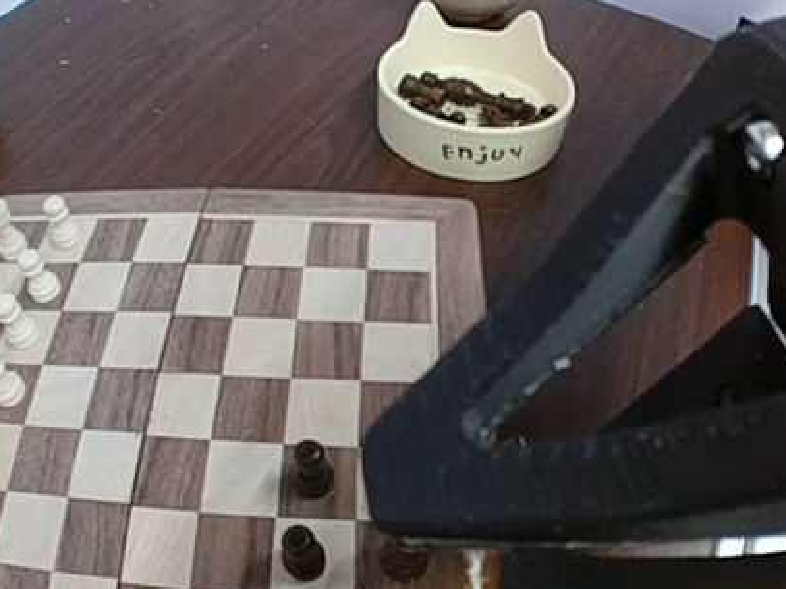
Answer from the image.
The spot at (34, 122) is 0mm above the table.
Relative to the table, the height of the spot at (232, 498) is 24mm.
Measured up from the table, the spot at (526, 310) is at 192mm.
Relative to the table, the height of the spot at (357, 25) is 0mm.
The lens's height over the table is 254mm.
